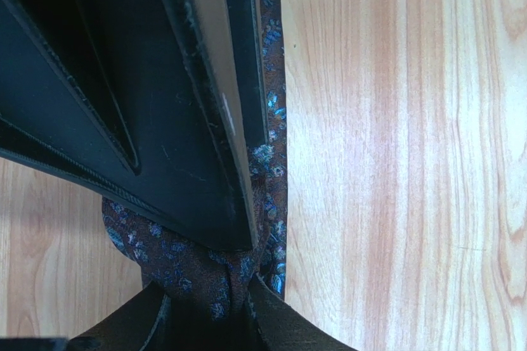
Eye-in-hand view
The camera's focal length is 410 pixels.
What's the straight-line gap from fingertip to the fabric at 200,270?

It's 3.5 cm.

